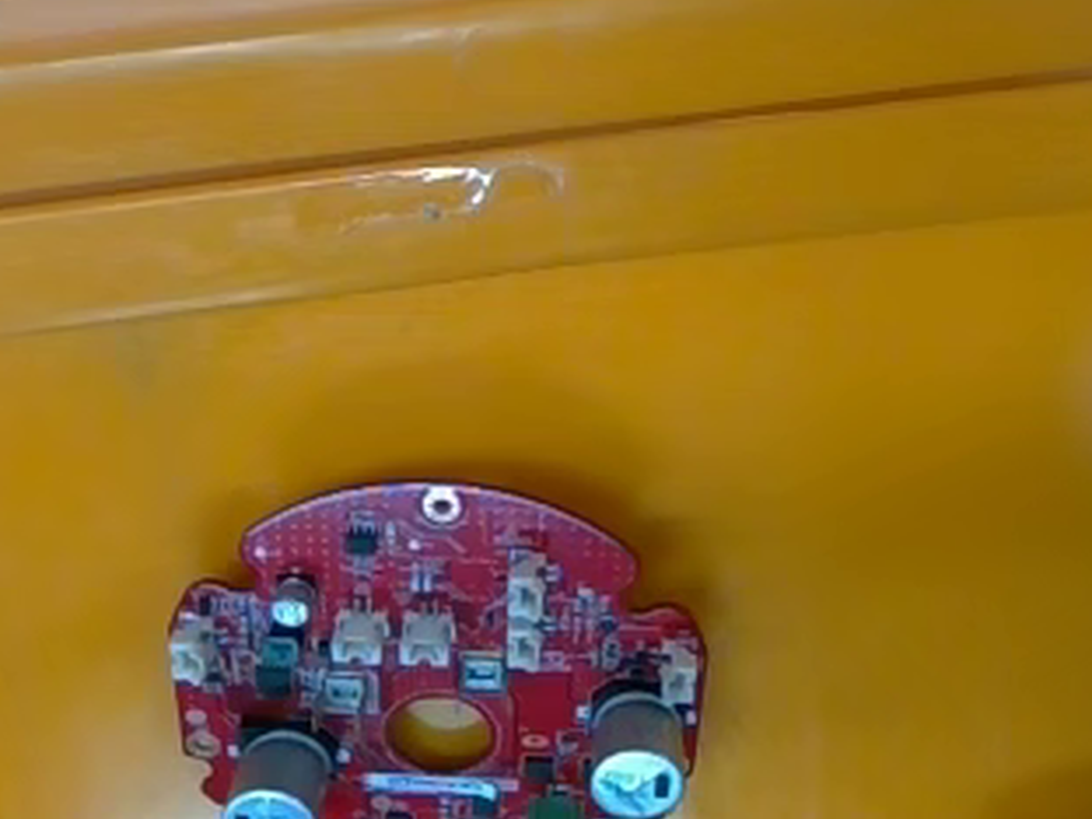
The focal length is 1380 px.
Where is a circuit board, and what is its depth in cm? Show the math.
Position in the image: (344, 624)
Opposite edges: (176, 680), (701, 680)
Span in pixels = 701 - 176 = 525 px
Actual span ≈ 8.9 cm
Distance from the camera = focal length * actual span / span in pixels = 1380 * 8.9 / 525 = 23.4 cm
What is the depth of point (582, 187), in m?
0.156
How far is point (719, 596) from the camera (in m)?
0.248
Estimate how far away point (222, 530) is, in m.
0.239
